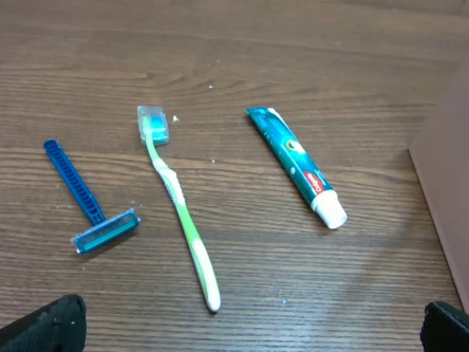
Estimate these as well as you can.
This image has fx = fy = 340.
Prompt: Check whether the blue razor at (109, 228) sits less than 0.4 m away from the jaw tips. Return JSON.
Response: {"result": true}

